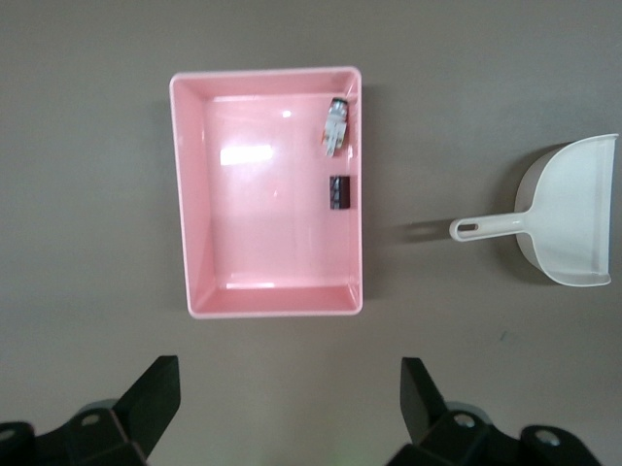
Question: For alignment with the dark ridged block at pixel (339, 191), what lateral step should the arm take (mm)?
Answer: 48 millimetres to the right

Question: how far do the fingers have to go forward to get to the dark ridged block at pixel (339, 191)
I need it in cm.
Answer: 41.1 centimetres

